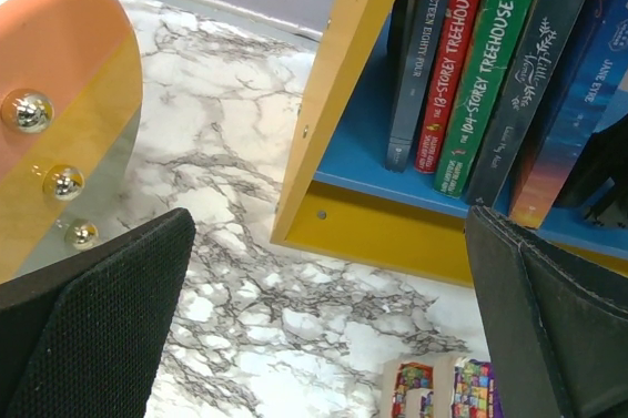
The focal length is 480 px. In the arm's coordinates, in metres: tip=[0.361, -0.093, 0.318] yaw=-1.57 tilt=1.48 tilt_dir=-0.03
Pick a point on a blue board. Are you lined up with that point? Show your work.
Blue board: pixel (352, 169)
Where the gripper would land if lowered straight down: (228, 384)
Offset right in the picture ≈ 0.060 m
Offset up in the picture ≈ 0.129 m
Picture right, in the arm's axes = (cos(yaw), sin(yaw)) = (cos(-1.57), sin(-1.57)) = (0.001, -1.000)
Picture up, in the arm's axes = (-sin(yaw), cos(yaw)) = (1.000, 0.001)
Move = offset right × picture right + offset up × picture up = 0.060 × (0.001, -1.000) + 0.129 × (1.000, 0.001) = (0.129, -0.060) m
New position = tip + move = (0.361, -0.093) + (0.129, -0.060) = (0.490, -0.153) m
Distance to move = √(0.129² + (-0.060)²) = 0.142 m
Lined up (within 0.02 m)? 0.142 ≥ 0.02, so no
